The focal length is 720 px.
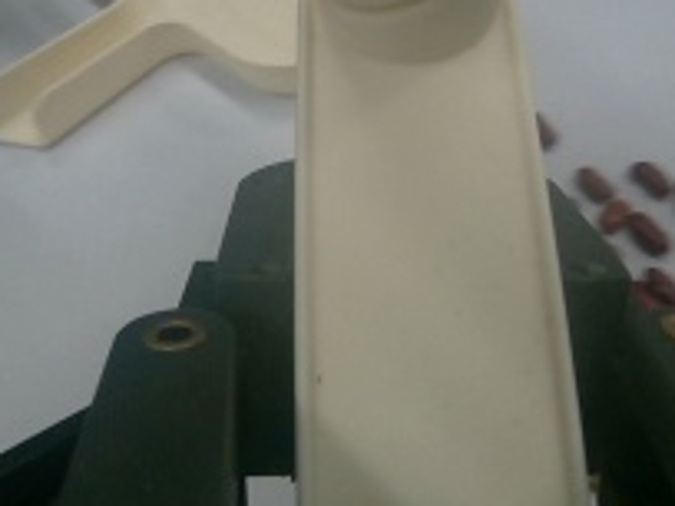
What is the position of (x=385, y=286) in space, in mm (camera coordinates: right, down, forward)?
(5, 3, 77)

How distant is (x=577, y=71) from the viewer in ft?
0.86

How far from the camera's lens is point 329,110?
0.09m

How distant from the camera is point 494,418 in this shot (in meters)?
0.07

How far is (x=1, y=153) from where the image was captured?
0.28m

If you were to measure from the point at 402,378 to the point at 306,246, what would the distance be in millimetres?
18

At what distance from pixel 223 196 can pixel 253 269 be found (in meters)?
0.17

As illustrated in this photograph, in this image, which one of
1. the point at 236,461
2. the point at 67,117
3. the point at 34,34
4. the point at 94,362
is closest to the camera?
the point at 236,461

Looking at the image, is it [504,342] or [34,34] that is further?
[34,34]

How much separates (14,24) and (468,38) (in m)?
0.30

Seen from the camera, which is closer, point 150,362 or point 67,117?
point 150,362

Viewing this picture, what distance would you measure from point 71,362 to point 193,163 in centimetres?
8.3

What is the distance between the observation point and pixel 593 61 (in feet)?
0.86

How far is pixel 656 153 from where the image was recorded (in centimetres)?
23.6

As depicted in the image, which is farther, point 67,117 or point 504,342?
point 67,117

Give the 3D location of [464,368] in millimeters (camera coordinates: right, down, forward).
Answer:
(13, 12, 73)

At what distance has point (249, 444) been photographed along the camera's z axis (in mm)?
78

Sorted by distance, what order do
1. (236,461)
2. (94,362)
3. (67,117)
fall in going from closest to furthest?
1. (236,461)
2. (94,362)
3. (67,117)

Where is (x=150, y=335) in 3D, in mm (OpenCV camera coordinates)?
(-19, 9, 75)

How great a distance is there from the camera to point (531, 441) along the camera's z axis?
2.75 inches

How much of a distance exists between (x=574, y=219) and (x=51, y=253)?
0.674ft

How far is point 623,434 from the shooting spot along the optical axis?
2.96 inches

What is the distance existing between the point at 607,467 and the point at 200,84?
24.2 centimetres
